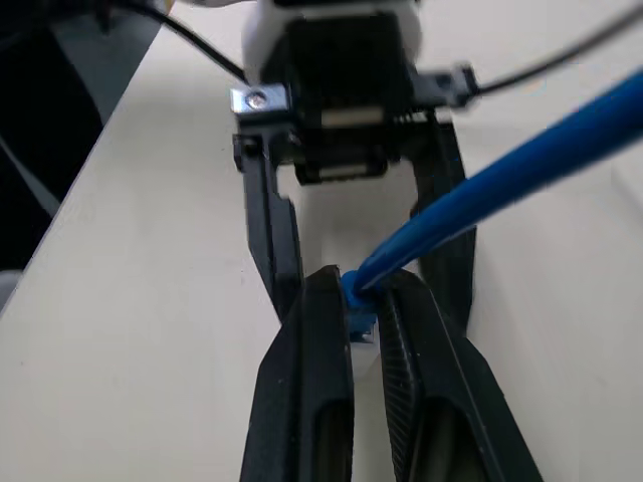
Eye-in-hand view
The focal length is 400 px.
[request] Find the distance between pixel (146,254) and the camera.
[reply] Approximately 0.181 metres
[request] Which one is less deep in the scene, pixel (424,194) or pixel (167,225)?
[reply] Pixel (424,194)
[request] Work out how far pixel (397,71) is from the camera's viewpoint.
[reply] Approximately 0.121 metres
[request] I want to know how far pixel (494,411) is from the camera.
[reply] Approximately 0.059 metres
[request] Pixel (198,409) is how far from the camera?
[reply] Approximately 0.141 metres
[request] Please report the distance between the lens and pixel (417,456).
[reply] Approximately 0.064 metres
